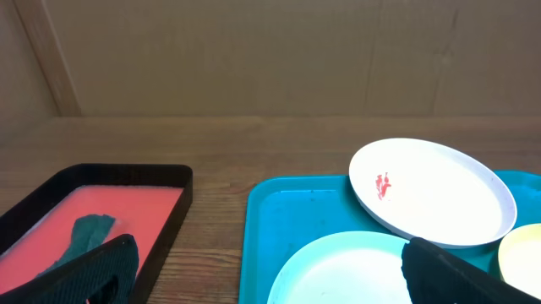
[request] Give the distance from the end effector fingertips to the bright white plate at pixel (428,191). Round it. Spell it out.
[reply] Thirty-two centimetres.
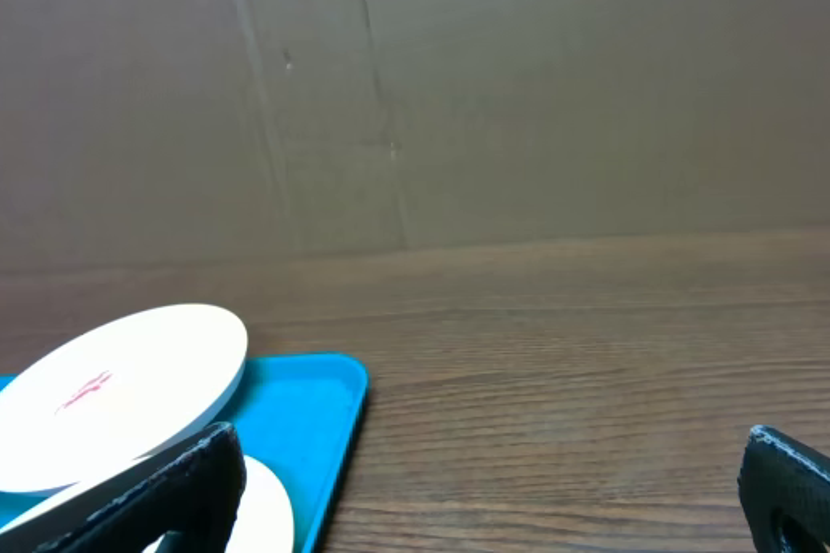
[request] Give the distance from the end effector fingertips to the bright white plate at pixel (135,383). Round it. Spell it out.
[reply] Forty-four centimetres.
